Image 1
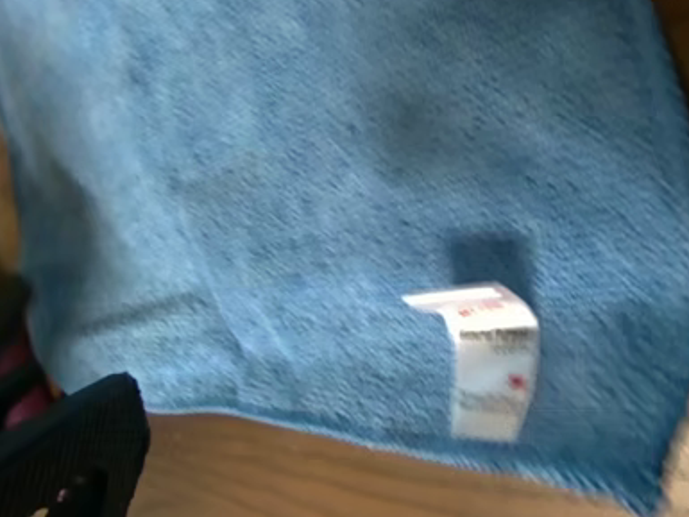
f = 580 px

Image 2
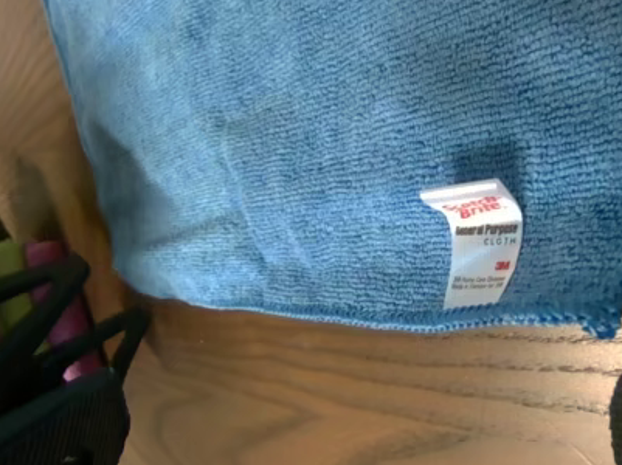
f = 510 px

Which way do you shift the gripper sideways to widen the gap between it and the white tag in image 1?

Left.

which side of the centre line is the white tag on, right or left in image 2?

Right.

